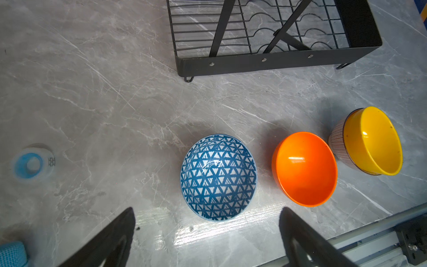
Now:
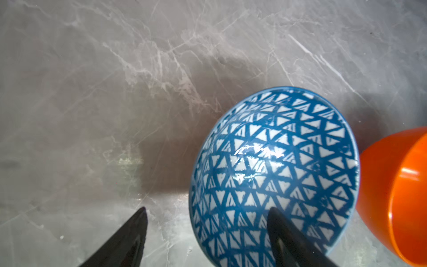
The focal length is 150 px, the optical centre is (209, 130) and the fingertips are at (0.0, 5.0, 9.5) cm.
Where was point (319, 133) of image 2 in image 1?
[237, 149]
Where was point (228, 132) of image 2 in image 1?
[198, 157]
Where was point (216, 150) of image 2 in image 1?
[193, 167]
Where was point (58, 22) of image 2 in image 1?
[119, 127]
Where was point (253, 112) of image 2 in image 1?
[206, 146]
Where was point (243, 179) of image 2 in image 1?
[212, 180]
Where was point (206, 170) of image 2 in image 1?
[190, 177]
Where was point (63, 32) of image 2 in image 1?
[121, 130]
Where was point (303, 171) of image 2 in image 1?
[240, 169]
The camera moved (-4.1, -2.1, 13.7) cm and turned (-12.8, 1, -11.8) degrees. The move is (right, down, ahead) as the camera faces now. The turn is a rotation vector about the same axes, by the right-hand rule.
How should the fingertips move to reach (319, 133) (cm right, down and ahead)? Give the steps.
Same point in image 1: (237, 149)
Lens distortion: small
Without the rotation = (237, 149) rotated by (12.8, -1, 11.8) degrees = (233, 121)
Shift in x = 233 - 319 = -86 px
Pixels from centre = 233 - 209 = 24 px
Depth = (focal length · move right - pixels from centre · move ahead) / shift = (150 · (-4.1) - 24 · 13.7) / (-86) = (-615 - 328.8) / (-86) = -943.8 / (-86) = 11.0 cm
Right of the camera = (x - centre x) · depth / focal length = (319 - 209) · 11.0 / 150 = 8.1 cm
Down from the camera = (y - centre y) · depth / focal length = (133 - 130) · 11.0 / 150 = 0.2 cm
Offset = (right, down, depth) - fingertips = (8.1, 0.2, 11.0) - (0.0, 5.0, 9.5) = (8.1, -4.8, 1.5) cm
Would the fingertips close on that exact spot? no
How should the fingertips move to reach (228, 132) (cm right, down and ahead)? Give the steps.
Same point in image 1: (198, 157)
Lens distortion: small
Without the rotation = (198, 157) rotated by (12.8, -1, 11.8) degrees = (194, 120)
Shift in x = 194 - 228 = -34 px
Pixels from centre = 194 - 209 = -15 px
Depth = (focal length · move right - pixels from centre · move ahead) / shift = (150 · (-4.1) - (-15) · 13.7) / (-34) = (-615 - (-205.5)) / (-34) = -409.5 / (-34) = 12.0 cm
Right of the camera = (x - centre x) · depth / focal length = (228 - 209) · 12.0 / 150 = 1.5 cm
Down from the camera = (y - centre y) · depth / focal length = (132 - 130) · 12.0 / 150 = 0.2 cm
Offset = (right, down, depth) - fingertips = (1.5, 0.2, 12.0) - (0.0, 5.0, 9.5) = (1.5, -4.8, 2.5) cm
Would the fingertips close on that exact spot? no
